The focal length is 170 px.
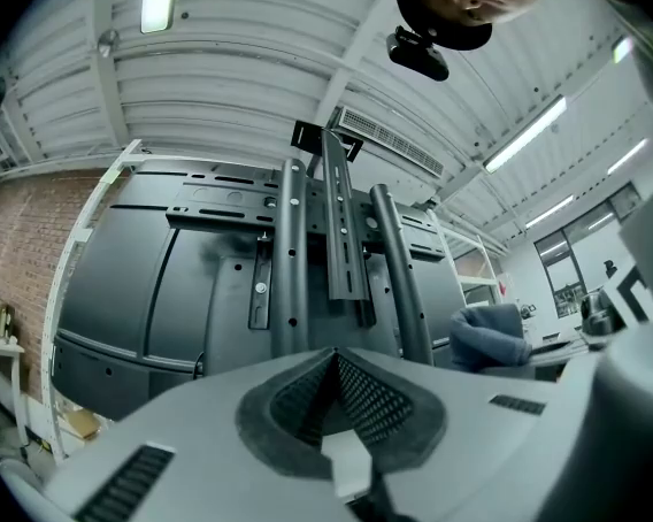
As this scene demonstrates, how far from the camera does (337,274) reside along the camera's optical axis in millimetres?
296

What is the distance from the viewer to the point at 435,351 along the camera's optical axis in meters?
0.358

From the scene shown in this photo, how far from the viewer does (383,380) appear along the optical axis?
0.221 feet

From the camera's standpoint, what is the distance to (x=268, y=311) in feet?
0.891

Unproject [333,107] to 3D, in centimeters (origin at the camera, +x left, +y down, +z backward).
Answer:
(-5.1, -121.6, -111.3)

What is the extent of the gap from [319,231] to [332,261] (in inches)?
2.60

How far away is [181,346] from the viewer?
223mm

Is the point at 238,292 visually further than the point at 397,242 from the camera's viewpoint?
No

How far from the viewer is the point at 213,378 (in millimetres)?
64

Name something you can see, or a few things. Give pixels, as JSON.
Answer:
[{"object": "ribbed metal ceiling", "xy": [239, 83]}, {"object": "bare brick wall", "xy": [21, 243]}]

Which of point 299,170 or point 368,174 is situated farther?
point 368,174

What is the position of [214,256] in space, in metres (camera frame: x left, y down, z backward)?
(0.223, -0.008, -0.315)

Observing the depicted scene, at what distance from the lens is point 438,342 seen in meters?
0.396

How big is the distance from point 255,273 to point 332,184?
0.267 m

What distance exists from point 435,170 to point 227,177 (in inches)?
77.87

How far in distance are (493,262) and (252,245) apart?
5427 millimetres

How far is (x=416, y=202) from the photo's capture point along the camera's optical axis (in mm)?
1925

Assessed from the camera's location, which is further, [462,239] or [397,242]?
[462,239]
